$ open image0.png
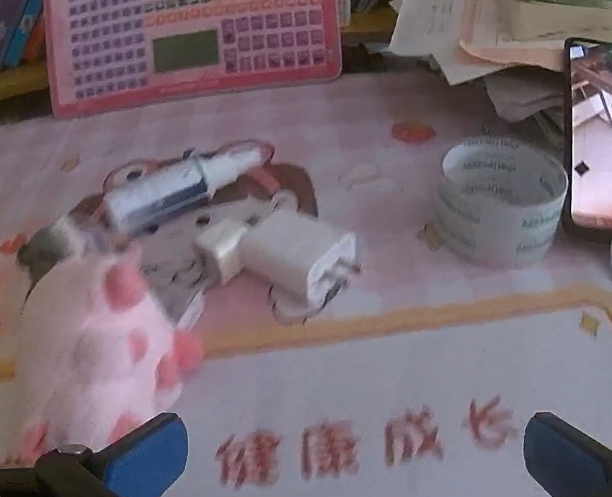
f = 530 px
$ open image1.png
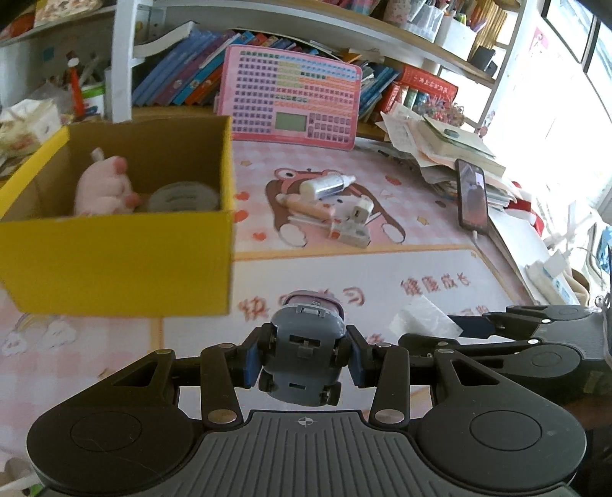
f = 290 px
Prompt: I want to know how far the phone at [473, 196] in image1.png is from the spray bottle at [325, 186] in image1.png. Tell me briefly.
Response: They're about 31.9 centimeters apart.

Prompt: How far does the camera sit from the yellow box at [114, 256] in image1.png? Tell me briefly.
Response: Close to 17.3 centimeters.

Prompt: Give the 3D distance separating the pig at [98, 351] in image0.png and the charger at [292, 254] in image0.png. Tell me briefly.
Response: Looks like 12.5 centimeters.

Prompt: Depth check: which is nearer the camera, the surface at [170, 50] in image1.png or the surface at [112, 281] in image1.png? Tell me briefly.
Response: Should be the surface at [112, 281] in image1.png.

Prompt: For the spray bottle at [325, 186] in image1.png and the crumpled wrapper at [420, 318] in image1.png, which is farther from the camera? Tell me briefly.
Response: The spray bottle is more distant.

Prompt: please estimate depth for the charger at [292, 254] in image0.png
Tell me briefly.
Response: Roughly 29.5 centimeters.

